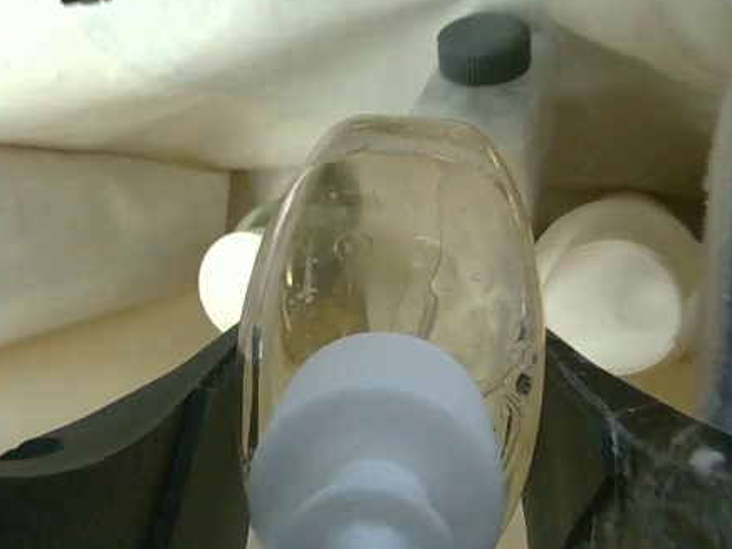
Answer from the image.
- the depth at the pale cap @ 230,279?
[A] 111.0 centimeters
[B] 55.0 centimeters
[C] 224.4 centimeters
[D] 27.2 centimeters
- D
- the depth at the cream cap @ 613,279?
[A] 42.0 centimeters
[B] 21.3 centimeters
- B
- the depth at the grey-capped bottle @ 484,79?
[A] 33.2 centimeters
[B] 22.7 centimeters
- B
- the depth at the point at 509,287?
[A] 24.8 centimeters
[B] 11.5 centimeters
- B
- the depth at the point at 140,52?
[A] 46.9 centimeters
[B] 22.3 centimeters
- B
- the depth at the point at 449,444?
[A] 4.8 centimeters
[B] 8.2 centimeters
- B
